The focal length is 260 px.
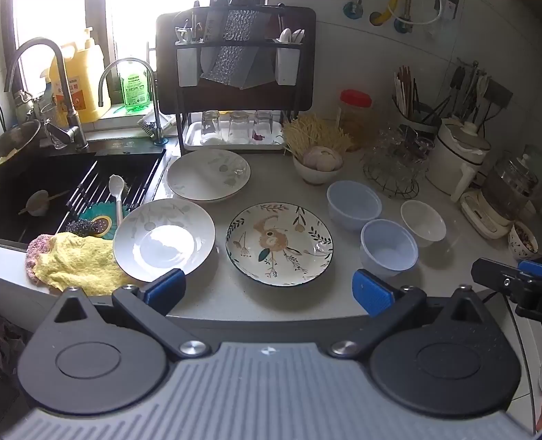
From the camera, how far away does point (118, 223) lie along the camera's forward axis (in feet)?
1.744

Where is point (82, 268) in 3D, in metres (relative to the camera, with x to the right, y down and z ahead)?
(-0.335, 0.089, 0.362)

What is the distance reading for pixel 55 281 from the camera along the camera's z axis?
1.092ft

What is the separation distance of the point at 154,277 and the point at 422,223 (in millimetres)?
563

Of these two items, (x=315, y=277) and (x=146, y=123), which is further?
(x=146, y=123)

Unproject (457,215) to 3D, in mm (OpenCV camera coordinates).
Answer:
(515, -8, 575)

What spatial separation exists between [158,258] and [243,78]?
41.7cm

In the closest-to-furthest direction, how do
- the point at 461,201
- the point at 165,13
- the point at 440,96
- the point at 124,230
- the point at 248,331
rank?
the point at 248,331, the point at 124,230, the point at 165,13, the point at 461,201, the point at 440,96

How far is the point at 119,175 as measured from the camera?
0.661 meters

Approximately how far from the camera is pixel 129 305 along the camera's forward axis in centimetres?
7.6

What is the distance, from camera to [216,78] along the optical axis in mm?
504

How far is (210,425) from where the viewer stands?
36 millimetres

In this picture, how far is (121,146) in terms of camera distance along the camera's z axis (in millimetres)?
654

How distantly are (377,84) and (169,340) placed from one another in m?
0.825

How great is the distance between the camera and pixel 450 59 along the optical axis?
565 millimetres

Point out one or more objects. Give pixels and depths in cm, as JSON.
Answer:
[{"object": "leaf-patterned plate", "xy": [208, 175], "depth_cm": 57.8}, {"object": "sink", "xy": [64, 188], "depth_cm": 69.7}, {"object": "yellow cloth", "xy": [78, 264], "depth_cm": 36.2}, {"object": "white bowl", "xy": [422, 220], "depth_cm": 52.2}, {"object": "white countertop", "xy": [297, 305], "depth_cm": 38.6}, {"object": "dish rack", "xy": [236, 82], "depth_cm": 51.7}]

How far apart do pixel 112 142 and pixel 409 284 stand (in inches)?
34.36

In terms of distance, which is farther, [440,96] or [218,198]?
[440,96]
